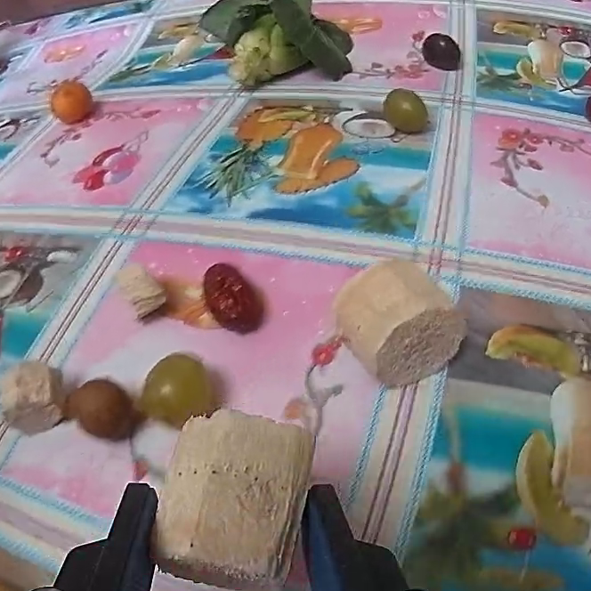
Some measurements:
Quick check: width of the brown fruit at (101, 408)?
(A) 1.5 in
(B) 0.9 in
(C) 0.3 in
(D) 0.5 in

(B)

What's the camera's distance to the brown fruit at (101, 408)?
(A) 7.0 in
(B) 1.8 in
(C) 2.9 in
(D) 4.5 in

(A)

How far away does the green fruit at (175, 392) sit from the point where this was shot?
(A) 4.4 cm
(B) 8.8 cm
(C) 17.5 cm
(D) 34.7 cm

(C)

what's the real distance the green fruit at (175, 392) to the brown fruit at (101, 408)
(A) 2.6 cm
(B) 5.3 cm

(A)

